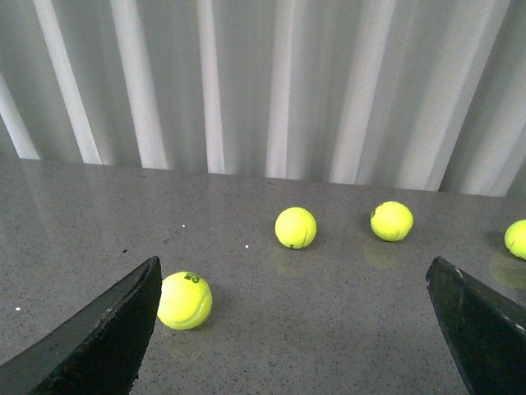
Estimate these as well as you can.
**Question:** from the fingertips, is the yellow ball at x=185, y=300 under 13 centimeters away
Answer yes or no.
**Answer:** no

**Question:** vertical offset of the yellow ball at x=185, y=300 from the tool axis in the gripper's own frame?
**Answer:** down 20.6 centimeters

